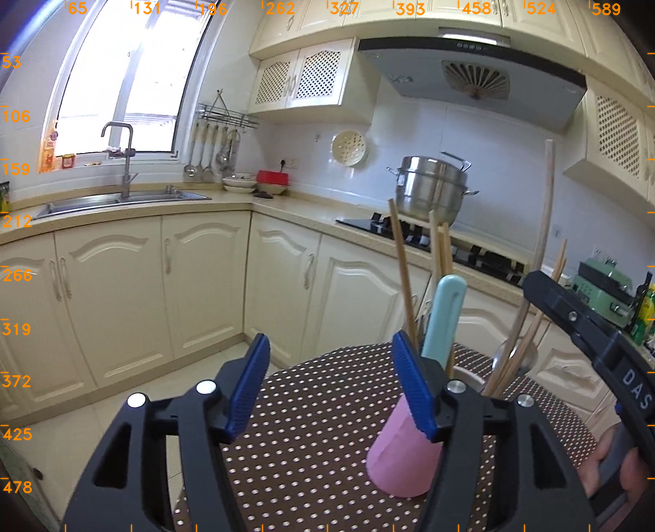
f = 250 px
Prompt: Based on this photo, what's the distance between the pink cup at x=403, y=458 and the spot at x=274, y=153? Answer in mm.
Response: The distance is about 1884 millimeters.

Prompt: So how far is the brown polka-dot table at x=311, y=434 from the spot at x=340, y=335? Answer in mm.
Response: About 717 millimeters, straight-line.

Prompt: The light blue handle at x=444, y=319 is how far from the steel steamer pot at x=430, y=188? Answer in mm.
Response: It's about 799 millimeters.

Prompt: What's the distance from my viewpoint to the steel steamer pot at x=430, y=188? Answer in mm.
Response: I'd say 825 millimeters.

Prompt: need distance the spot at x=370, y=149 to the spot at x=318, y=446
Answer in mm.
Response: Looks like 1402 millimeters.

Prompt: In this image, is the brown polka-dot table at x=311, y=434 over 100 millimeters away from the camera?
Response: yes

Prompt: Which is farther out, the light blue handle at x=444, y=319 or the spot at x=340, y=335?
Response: That would be the spot at x=340, y=335.

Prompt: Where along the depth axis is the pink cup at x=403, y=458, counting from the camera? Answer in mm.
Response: Approximately 142 millimeters.

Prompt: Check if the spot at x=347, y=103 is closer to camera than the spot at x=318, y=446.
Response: no

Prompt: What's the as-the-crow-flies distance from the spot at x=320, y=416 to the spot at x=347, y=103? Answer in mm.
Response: Roughly 1263 millimeters in a straight line.

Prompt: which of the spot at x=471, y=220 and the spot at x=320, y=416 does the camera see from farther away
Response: The spot at x=471, y=220.

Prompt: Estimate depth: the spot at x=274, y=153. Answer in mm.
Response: That's 1664 millimeters.

